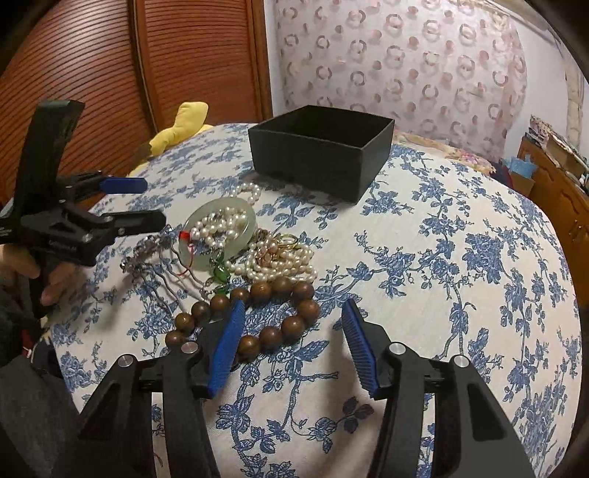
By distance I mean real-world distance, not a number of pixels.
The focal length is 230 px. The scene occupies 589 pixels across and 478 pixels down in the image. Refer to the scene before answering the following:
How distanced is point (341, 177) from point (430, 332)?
147 mm

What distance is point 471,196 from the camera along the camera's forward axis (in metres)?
0.21

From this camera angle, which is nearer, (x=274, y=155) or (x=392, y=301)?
(x=392, y=301)

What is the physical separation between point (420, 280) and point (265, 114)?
4.886 ft

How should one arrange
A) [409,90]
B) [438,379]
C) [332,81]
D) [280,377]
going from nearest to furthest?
[438,379], [280,377], [409,90], [332,81]

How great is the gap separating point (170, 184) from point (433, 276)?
31.9cm

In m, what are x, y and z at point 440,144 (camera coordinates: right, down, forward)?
(0.874, -0.617, 1.037)

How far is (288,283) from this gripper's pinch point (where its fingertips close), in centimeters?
1.9

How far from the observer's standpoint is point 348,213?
0.20 m

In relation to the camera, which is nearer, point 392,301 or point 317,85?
point 392,301

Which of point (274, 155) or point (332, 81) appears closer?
point (274, 155)

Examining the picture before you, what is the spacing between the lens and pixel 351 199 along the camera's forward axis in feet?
0.67

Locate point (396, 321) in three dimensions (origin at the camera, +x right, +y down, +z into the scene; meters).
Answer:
(0.065, 0.046, 0.127)

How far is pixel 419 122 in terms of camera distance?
5.076 feet

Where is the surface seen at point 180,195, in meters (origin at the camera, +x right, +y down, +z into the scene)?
(-0.135, -0.063, 0.244)

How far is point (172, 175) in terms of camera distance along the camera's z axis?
0.29 m

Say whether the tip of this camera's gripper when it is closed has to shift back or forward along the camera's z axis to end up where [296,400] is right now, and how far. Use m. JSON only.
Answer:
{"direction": "back", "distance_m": 0.028}

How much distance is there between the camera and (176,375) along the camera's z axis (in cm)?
6.1

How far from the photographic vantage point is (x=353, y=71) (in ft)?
4.91

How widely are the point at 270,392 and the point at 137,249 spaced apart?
0.587 ft

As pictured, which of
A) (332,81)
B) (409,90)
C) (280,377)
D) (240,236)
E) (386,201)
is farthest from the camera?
(332,81)

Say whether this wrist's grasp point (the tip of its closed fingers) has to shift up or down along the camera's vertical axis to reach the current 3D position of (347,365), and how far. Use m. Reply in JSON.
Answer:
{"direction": "down", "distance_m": 0.029}

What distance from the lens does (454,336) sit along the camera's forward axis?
11.2 cm

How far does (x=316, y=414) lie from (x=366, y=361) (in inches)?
2.00

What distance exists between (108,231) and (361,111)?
2.19m

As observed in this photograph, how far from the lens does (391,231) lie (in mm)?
178

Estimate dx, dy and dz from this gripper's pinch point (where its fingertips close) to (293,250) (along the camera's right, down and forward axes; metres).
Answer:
(-0.001, -0.035, 0.038)
